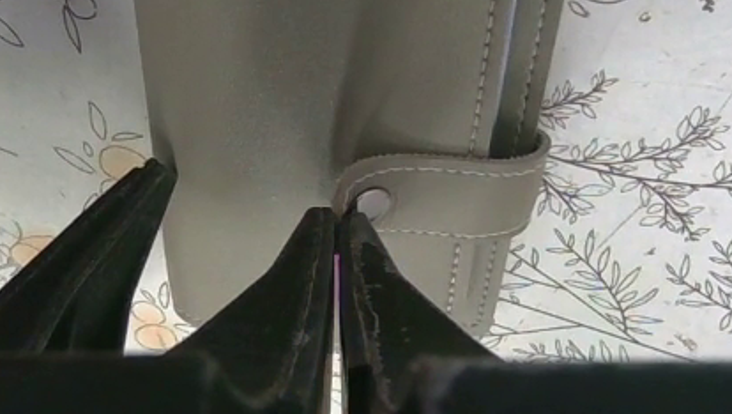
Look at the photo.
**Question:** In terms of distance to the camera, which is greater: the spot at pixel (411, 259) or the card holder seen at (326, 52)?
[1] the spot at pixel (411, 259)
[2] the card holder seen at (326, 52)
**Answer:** [1]

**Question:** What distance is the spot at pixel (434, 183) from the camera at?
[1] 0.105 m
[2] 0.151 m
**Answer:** [2]

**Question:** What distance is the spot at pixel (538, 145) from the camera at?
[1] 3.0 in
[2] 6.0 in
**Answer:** [2]

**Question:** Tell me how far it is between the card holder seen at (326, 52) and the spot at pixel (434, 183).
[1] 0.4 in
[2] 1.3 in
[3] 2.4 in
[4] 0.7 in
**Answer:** [2]

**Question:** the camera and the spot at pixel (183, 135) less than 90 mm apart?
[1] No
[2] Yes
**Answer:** [1]

